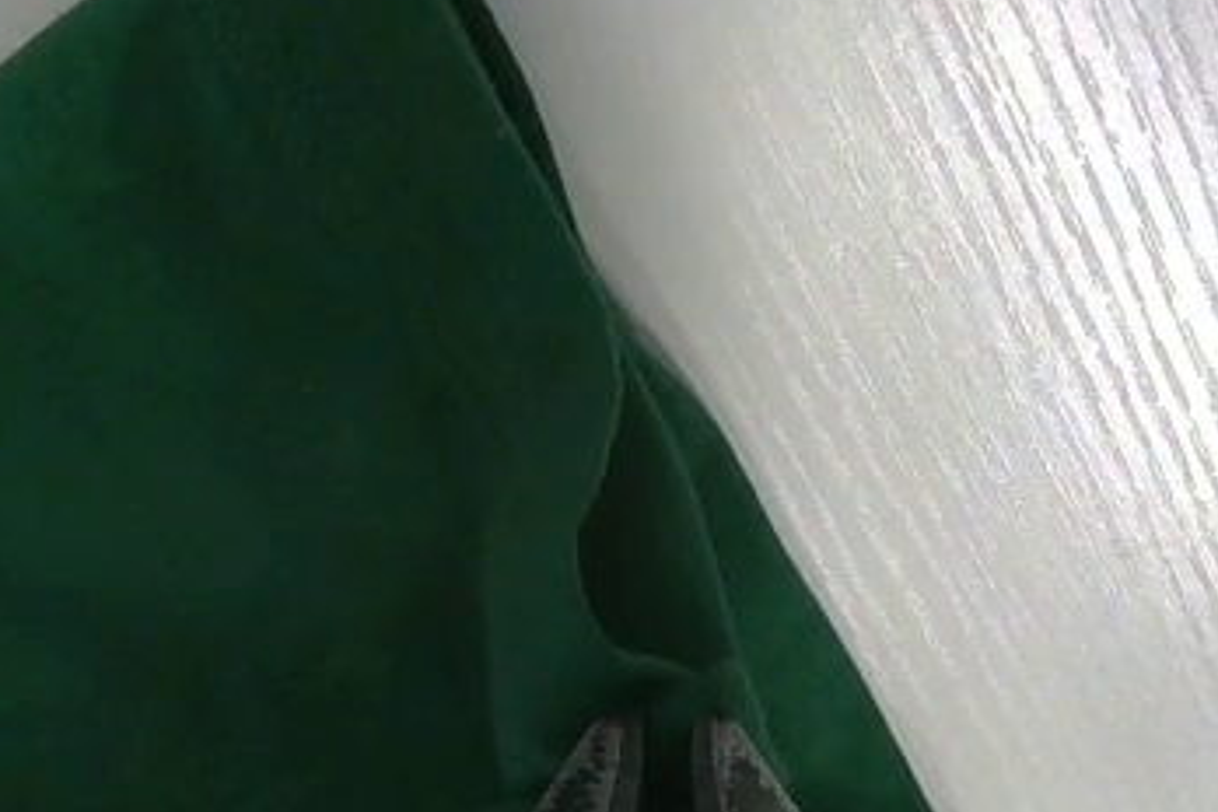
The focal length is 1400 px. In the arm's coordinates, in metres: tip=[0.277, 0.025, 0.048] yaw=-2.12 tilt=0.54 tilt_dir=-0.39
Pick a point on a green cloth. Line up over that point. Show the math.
Green cloth: pixel (120, 544)
Where the gripper would land: (683, 652)
Gap right in the picture ≈ -0.071 m
Gap up in the picture ≈ 0.009 m
Picture right, in the arm's axes = (cos(yaw), sin(yaw)) = (cos(-2.12), sin(-2.12)) = (-0.522, -0.853)
Picture up, in the arm's axes = (-sin(yaw), cos(yaw)) = (0.853, -0.522)
Move = gap right × picture right + gap up × picture up = -0.071 × (-0.522, -0.853) + 0.009 × (0.853, -0.522) = (0.045, 0.056) m
Target = tip + move = (0.277, 0.025) + (0.045, 0.056) = (0.322, 0.081) m
Distance to move = √(0.045² + 0.056²) = 0.072 m
Lined up to begin with (within 0.02 m)? 0.072 ≥ 0.02, so no
